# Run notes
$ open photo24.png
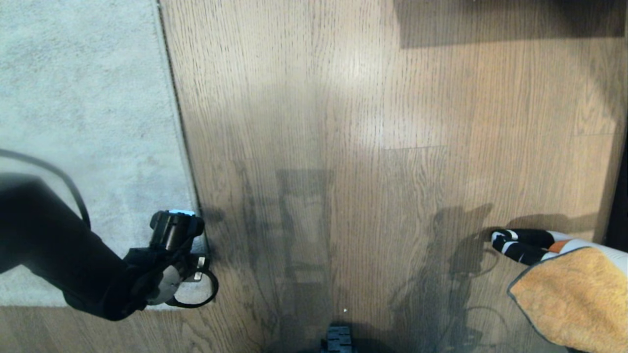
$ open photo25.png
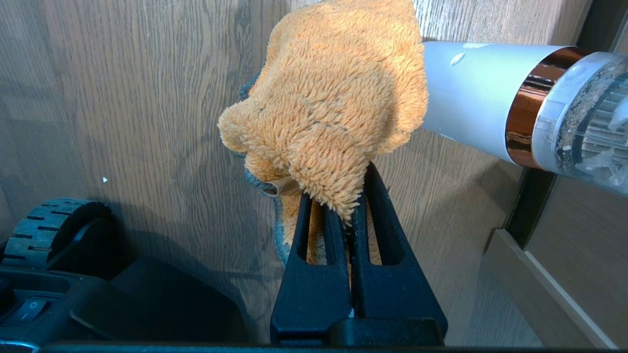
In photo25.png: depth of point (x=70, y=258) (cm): 37.0
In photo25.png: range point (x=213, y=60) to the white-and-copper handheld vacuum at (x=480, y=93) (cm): 30.6
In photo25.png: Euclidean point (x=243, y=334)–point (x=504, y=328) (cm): 46.7
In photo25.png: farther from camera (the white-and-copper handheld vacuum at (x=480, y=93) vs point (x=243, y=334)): point (x=243, y=334)
